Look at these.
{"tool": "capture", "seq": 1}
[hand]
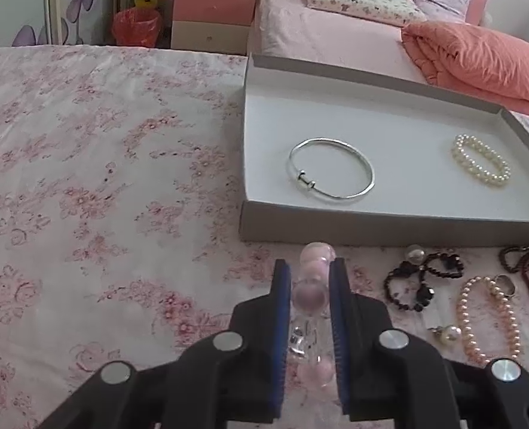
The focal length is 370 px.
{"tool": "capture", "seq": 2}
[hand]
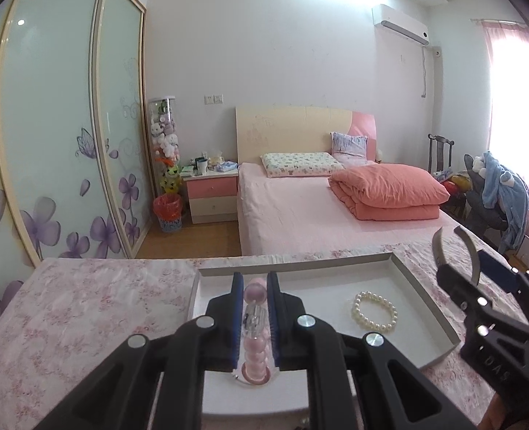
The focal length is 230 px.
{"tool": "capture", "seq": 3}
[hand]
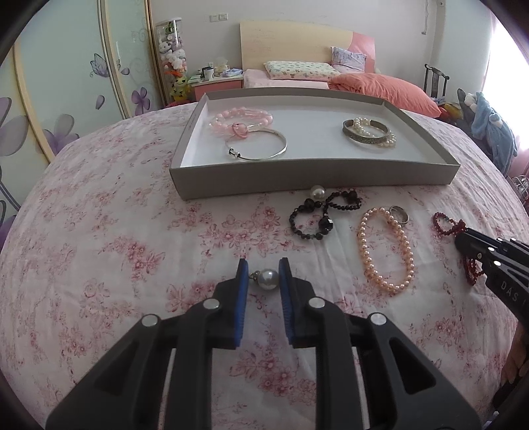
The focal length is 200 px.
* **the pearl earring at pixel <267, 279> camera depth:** 0.12 metres
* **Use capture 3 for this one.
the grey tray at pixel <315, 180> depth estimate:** 0.16 metres
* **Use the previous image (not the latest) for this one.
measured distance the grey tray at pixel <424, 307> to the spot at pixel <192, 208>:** 1.88 metres
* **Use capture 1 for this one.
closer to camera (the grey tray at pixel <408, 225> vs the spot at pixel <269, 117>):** the grey tray at pixel <408, 225>
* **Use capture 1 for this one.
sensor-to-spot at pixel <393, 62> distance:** 1.27 metres
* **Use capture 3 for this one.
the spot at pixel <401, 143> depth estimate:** 0.24 metres
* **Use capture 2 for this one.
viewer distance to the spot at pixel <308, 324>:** 0.07 metres
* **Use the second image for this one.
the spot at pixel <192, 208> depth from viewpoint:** 1.90 metres
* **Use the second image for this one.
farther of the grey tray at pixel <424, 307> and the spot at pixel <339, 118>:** the spot at pixel <339, 118>
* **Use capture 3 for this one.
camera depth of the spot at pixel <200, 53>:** 1.46 metres
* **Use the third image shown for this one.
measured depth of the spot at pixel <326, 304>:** 0.07 metres
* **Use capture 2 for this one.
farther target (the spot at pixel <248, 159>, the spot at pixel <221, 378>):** the spot at pixel <248, 159>
